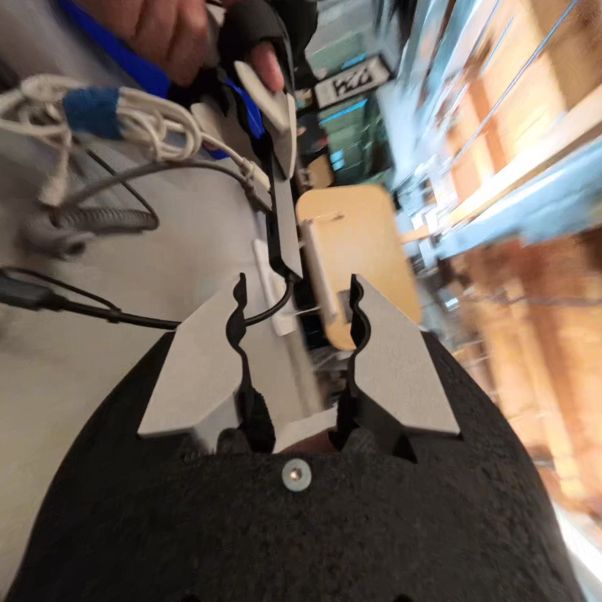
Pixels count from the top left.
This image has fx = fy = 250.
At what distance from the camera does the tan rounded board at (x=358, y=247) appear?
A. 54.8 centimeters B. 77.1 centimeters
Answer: A
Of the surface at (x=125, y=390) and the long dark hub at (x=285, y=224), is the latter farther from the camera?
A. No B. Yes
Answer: B
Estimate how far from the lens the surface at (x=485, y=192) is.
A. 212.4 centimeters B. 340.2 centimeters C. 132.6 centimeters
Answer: B
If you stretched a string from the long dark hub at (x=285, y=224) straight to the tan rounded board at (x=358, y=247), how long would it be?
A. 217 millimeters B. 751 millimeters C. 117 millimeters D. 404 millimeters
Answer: D
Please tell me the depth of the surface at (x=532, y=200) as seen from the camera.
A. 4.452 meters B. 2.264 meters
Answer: B
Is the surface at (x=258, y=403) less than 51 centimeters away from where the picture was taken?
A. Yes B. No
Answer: A
